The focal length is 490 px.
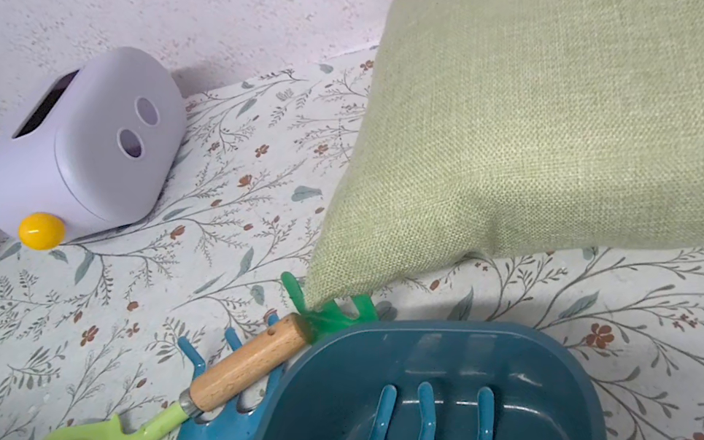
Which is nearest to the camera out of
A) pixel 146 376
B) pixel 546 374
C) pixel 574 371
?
pixel 574 371

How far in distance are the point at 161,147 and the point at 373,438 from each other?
413 millimetres

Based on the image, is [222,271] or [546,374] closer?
[546,374]

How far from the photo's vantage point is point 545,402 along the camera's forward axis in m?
0.241

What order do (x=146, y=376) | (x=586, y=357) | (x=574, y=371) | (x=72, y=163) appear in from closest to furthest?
(x=574, y=371)
(x=586, y=357)
(x=146, y=376)
(x=72, y=163)

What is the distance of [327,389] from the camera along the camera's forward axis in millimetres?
274

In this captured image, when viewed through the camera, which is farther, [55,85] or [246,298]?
[55,85]

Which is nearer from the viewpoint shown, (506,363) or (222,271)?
(506,363)

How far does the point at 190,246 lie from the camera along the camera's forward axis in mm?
492

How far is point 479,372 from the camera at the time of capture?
25.1cm

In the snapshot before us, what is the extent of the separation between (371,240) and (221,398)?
0.500 feet

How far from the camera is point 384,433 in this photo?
0.271 m

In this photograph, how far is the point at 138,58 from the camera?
0.591m

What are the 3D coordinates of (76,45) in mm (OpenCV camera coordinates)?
(-326, -200, 714)

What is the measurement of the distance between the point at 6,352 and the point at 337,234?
37.3cm

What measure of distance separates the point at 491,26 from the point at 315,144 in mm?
270

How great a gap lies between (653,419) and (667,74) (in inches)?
6.42

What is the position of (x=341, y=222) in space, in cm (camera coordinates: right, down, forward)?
(-0.3, 0.1, 28.5)

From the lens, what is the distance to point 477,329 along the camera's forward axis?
228 millimetres

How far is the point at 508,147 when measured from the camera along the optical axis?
233 millimetres

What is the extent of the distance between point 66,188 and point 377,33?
0.356 meters

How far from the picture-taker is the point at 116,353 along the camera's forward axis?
1.452ft

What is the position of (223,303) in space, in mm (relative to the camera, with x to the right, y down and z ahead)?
(-96, 63, 424)
